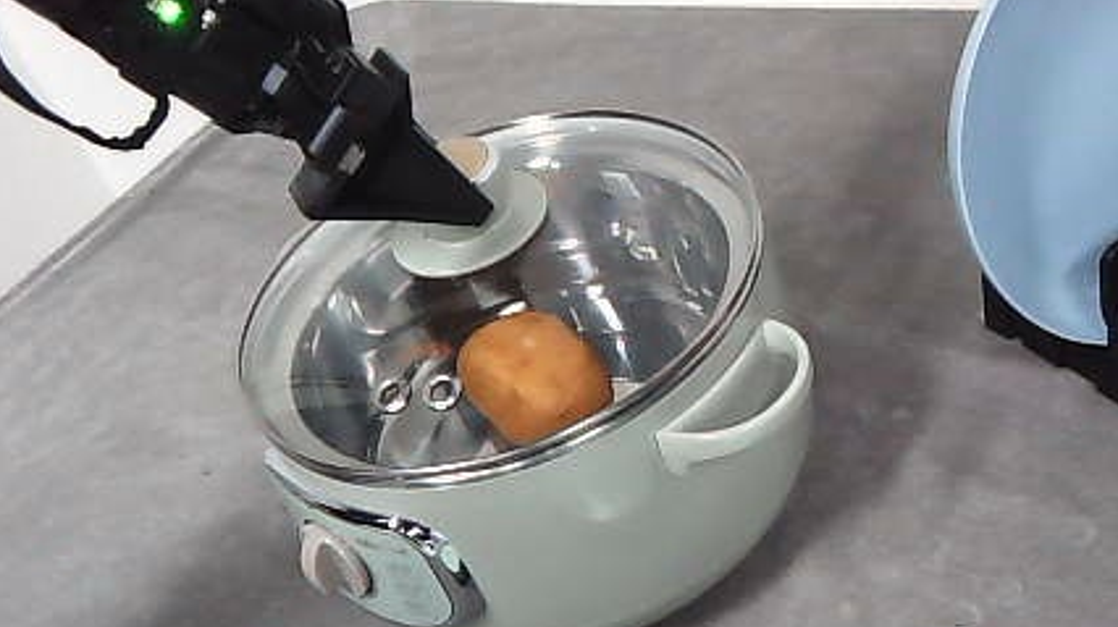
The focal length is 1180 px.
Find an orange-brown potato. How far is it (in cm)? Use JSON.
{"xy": [534, 373], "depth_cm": 53.0}
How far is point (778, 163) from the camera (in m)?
0.76
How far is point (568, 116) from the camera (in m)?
0.57
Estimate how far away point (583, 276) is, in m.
0.58
